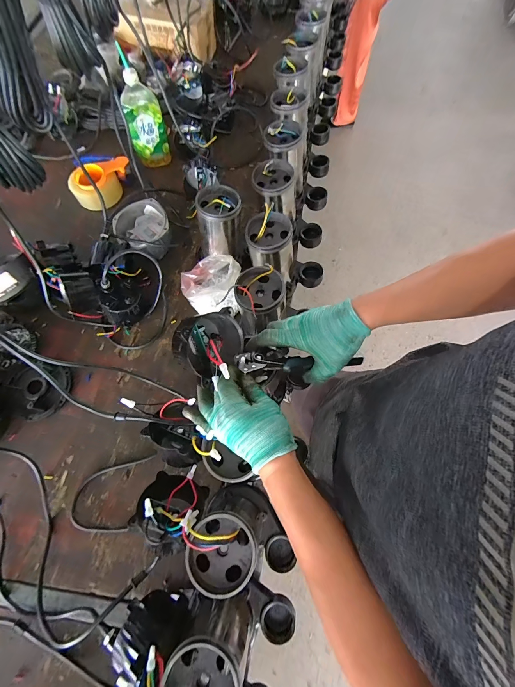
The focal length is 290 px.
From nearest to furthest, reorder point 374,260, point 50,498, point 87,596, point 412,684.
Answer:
1. point 412,684
2. point 87,596
3. point 50,498
4. point 374,260

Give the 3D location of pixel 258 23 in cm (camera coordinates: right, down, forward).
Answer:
(0.3, -113.3, 101.1)

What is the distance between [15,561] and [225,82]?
128.2 cm

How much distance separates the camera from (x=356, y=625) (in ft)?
0.861

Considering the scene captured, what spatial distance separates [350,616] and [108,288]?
643 millimetres

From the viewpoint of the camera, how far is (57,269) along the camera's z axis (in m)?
0.613

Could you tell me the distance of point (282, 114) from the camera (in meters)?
0.663

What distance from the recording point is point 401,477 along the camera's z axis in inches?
10.53

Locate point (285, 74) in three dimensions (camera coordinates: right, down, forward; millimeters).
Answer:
(69, -657, 698)

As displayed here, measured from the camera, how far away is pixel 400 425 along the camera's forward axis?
0.297 meters

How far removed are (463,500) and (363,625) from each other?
0.541 feet

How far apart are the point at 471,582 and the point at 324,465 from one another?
251 mm

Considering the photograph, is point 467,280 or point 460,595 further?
point 467,280

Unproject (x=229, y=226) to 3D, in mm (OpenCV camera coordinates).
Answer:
(-58, -245, 600)

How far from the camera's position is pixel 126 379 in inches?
25.04

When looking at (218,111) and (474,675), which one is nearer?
(474,675)

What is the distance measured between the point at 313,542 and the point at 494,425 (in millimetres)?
208

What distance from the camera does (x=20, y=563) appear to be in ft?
1.683

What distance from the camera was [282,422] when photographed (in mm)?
363

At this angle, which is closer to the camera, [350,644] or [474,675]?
[474,675]

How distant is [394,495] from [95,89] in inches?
48.12

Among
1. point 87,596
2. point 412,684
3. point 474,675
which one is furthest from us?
point 87,596

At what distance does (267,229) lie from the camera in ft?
1.841
